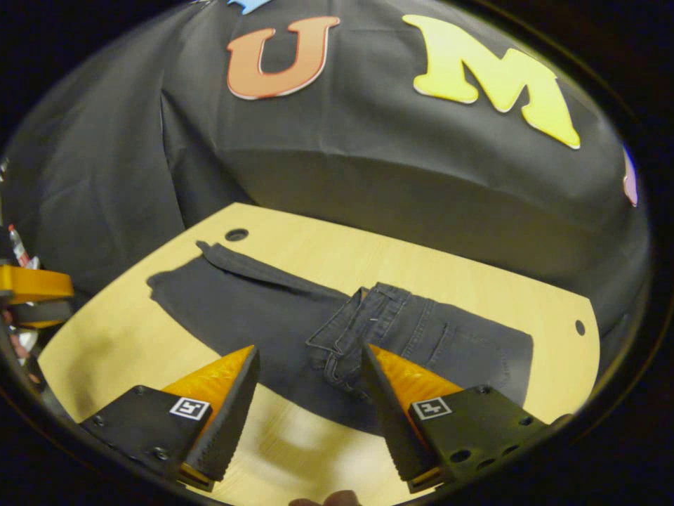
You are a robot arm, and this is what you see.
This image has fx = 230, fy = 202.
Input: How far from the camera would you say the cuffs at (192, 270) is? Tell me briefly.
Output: Maybe 33.1 centimeters.
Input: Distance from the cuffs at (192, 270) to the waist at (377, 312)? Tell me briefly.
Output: Around 31.4 centimeters, point to point.
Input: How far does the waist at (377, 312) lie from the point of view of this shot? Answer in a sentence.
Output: I'd say 28.4 centimeters.
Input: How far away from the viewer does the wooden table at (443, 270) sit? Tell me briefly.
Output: Roughly 41.0 centimeters.
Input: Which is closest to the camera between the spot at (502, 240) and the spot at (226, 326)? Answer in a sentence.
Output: Pretty sure it's the spot at (226, 326).
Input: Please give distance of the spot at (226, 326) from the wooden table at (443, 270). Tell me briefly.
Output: Straight line: 39.5 centimeters.
